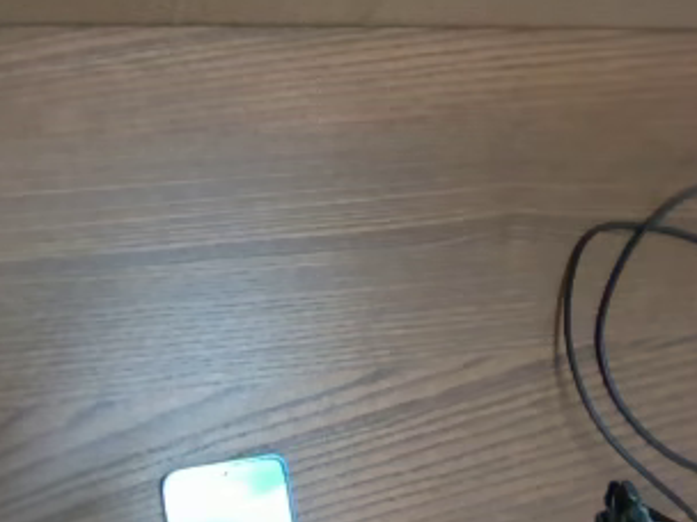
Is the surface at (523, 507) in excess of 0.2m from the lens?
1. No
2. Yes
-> 2
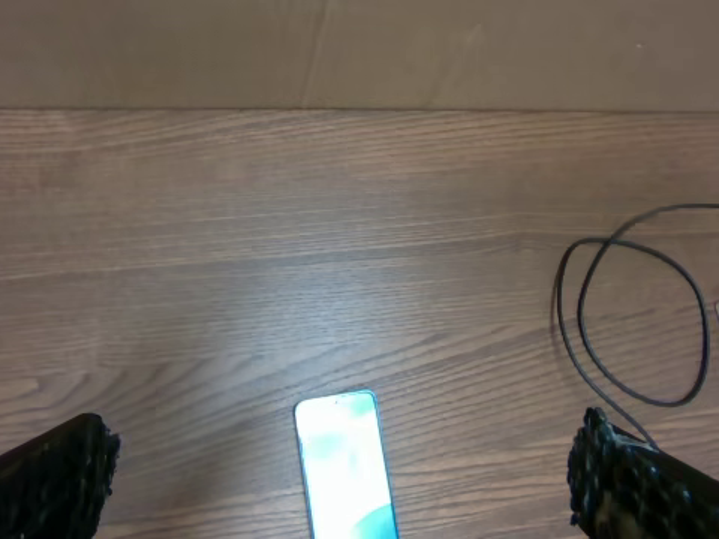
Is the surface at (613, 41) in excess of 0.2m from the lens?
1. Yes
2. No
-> 1
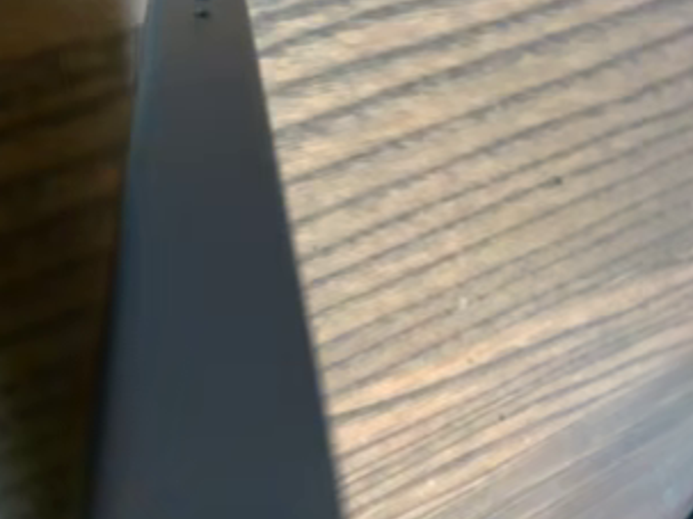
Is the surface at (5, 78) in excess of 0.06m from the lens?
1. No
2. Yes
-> 2
